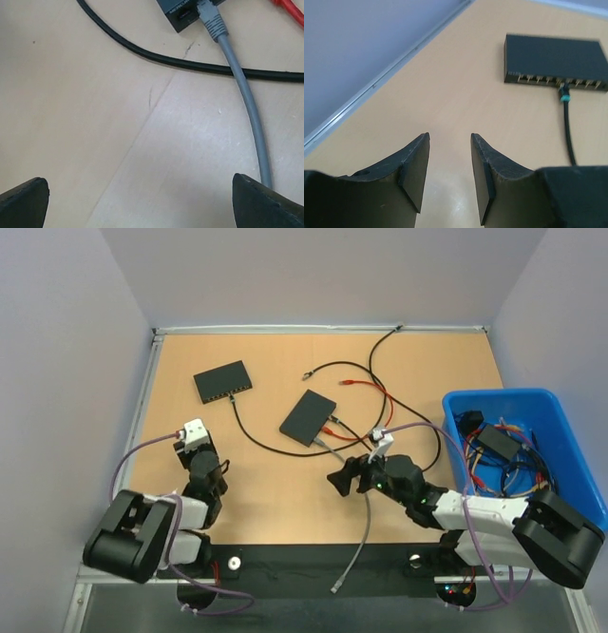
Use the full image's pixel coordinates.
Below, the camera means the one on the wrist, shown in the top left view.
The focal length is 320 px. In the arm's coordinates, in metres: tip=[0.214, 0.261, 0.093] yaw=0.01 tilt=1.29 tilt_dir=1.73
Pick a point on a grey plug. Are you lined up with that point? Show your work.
Grey plug: at (211, 15)
Going straight down, the gripper lands at: (191, 207)
Offset right in the image ≈ 0.030 m
Offset up in the image ≈ 0.127 m
Image right, in the arm's axes = (cos(yaw), sin(yaw)) = (cos(0.01), sin(0.01)) = (1.000, 0.010)
Image up, in the arm's axes = (-sin(yaw), cos(yaw)) = (-0.010, 1.000)
Move = offset right × image right + offset up × image up = 0.030 × (1.000, 0.010) + 0.127 × (-0.010, 1.000) = (0.029, 0.127) m
New position = tip + move = (0.214, 0.261) + (0.029, 0.127) = (0.243, 0.388) m
Distance to move = √(0.029² + 0.127²) = 0.130 m
Lined up (within 0.02 m)? 0.130 ≥ 0.02, so no
